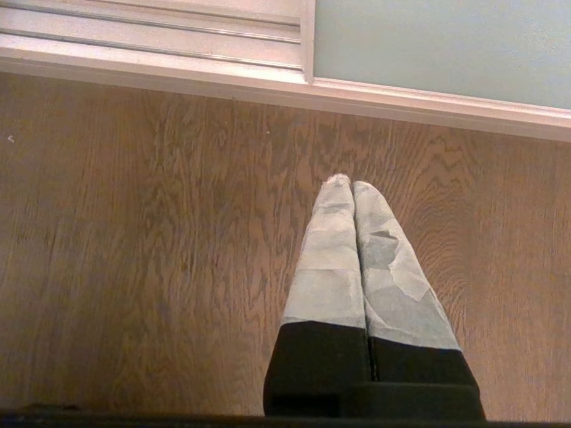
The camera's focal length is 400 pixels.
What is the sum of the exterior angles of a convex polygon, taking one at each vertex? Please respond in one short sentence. The exterior angles of a convex polygon sum to 360 degrees.
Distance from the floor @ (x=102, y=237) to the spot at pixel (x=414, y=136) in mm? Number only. 525
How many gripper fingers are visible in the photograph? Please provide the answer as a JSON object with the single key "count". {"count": 2}
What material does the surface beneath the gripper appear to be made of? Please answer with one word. Wood
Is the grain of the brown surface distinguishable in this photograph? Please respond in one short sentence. Yes, the grain is clear enough to be distinguished.
